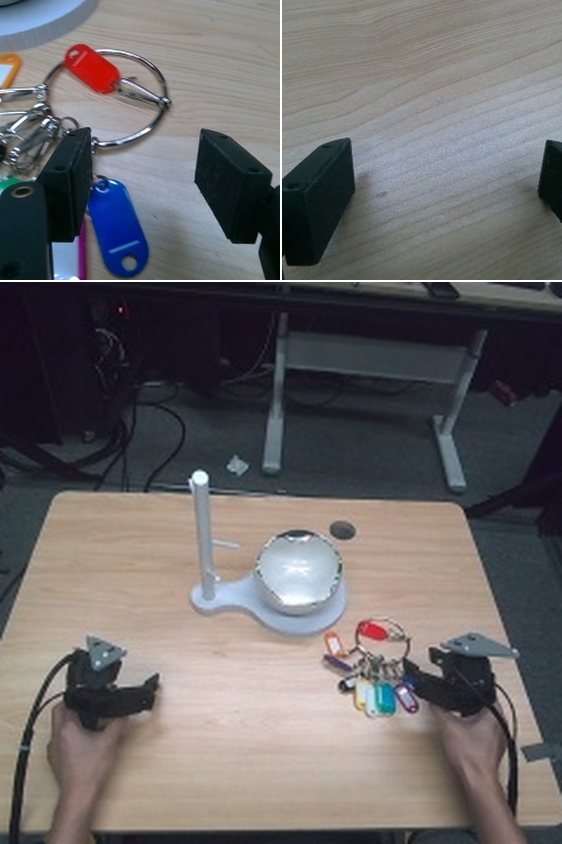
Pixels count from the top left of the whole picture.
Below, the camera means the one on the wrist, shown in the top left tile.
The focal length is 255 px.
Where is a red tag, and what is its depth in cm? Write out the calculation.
Position in the image: (90, 69)
Edge pixels: (82, 81), (101, 56)
Size in pixels = √((101 - 82)² + (81 - 56)²) = 31 px
Real size ≈ 2.2 cm
Distance = focal length · real size / size in pixels = 255 · 2.2 / 31 = 18.1 cm
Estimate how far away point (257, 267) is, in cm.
11.7
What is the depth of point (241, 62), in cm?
18.9
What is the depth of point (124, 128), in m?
0.16
